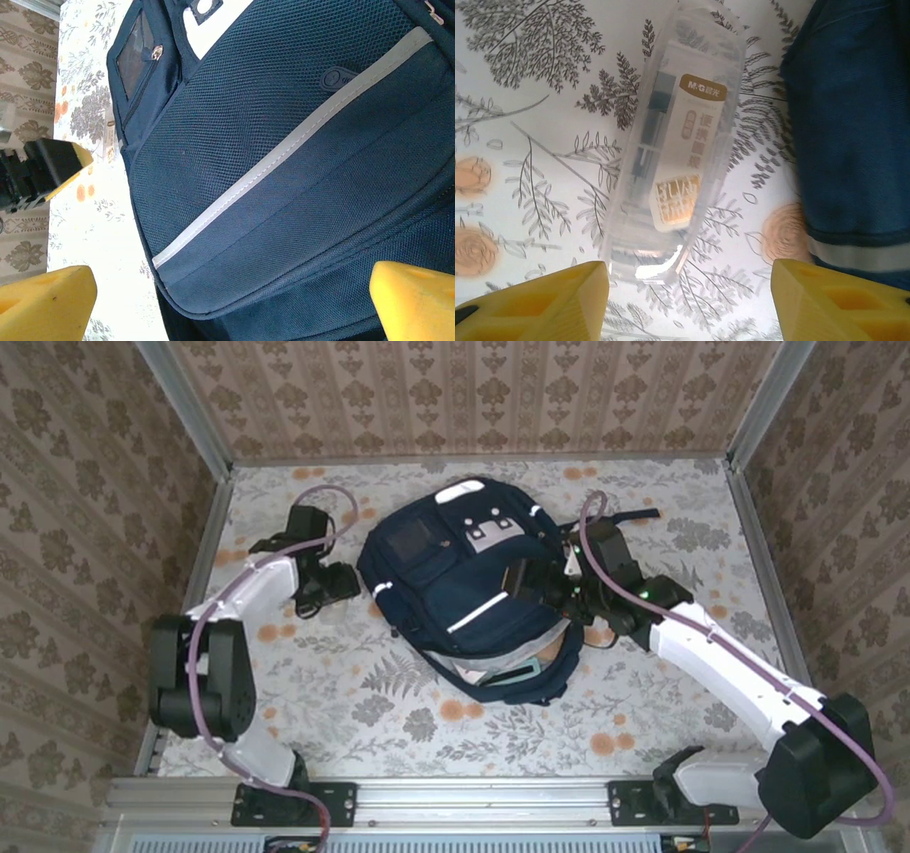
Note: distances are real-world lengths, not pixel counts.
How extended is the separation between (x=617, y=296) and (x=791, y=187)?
0.115m

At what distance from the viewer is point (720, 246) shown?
0.156 metres

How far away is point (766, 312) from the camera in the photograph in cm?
16.5

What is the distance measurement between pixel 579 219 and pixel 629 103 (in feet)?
0.213

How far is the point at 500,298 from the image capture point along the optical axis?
0.068 meters

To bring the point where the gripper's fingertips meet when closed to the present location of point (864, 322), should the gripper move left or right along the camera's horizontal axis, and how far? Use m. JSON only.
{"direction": "right", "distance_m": 0.036}

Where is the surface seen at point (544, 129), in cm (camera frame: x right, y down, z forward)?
(-6.9, -2.0, 13.6)

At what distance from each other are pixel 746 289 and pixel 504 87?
0.167m

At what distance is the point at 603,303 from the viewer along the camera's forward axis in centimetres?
9.0

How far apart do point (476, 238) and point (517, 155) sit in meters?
0.048

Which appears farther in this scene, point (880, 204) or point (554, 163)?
point (554, 163)

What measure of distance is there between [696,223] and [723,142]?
0.046m

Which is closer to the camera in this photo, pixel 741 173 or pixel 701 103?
pixel 701 103

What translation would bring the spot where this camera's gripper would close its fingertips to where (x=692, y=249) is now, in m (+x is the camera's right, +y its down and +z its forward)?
(0.003, 0.010, 0.061)

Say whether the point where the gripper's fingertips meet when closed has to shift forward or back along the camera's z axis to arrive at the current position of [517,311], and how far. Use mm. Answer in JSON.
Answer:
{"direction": "back", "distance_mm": 24}

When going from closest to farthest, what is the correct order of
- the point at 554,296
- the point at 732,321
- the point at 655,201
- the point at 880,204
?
the point at 554,296 → the point at 880,204 → the point at 655,201 → the point at 732,321

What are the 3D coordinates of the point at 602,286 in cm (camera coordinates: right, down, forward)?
(-2.7, 3.8, 9.0)

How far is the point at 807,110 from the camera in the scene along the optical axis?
0.117m

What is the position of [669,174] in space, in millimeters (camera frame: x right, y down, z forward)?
(-7, 2, 129)

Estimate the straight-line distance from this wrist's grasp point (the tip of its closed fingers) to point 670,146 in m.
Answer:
0.057

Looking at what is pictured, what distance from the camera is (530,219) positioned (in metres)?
0.141

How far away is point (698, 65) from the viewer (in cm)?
13.6

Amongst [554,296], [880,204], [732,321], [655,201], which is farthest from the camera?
[732,321]

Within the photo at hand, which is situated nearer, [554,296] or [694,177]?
[554,296]

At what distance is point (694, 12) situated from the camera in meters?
0.136

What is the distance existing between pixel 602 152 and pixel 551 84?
0.040m

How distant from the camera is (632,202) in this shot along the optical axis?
14.1 centimetres
